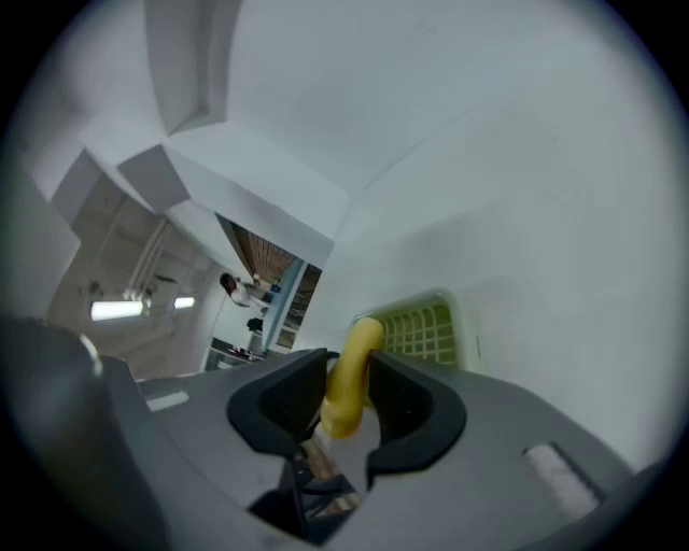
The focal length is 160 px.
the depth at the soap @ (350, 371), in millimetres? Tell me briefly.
The distance from the camera to the soap @ (350, 371) is 96 millimetres.
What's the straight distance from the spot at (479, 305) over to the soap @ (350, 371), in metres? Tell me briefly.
Straight-line distance, the spot at (479, 305) to the soap @ (350, 371): 0.11 metres.
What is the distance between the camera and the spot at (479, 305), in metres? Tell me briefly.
In this image, the depth of the spot at (479, 305) is roughly 0.10 metres.
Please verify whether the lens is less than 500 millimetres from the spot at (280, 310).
No
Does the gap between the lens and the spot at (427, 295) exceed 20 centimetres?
No
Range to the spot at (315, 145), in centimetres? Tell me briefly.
The range from the camera to the spot at (315, 145) is 42 centimetres.
